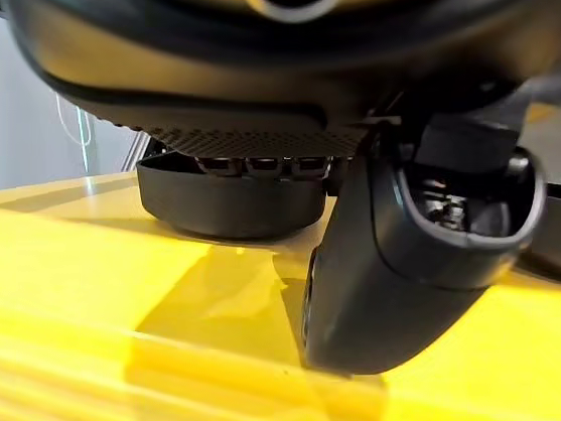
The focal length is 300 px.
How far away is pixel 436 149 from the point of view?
0.048 metres

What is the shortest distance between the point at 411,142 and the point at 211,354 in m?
0.077

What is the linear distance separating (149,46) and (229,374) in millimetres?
79

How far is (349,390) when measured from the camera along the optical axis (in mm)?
81

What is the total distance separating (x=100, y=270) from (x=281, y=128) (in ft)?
0.384

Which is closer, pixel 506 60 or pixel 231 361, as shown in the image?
pixel 506 60

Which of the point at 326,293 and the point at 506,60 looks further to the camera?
the point at 326,293

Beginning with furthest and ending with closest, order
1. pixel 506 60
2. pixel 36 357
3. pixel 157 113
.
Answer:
1. pixel 36 357
2. pixel 157 113
3. pixel 506 60

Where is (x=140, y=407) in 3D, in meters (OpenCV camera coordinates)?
(-0.037, 0.052, 0.081)

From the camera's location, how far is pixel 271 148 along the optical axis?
0.276 feet

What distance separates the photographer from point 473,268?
0.149ft

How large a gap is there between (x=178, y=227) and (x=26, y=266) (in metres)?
0.078

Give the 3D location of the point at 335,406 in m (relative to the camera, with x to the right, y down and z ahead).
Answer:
(0.015, 0.051, 0.079)

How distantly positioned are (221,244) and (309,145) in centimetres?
12.4

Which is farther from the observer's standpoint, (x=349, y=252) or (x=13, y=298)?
(x=13, y=298)

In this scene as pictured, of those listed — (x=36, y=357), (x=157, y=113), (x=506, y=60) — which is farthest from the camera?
(x=36, y=357)

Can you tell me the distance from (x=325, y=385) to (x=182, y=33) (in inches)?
3.33

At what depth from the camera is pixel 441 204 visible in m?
0.048

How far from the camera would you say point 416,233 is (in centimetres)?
4.6

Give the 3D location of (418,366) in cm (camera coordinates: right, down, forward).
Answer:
(4.1, 4.6, 8.9)

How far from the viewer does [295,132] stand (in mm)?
68

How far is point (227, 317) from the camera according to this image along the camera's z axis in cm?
10.8

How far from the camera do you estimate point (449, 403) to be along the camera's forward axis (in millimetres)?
77
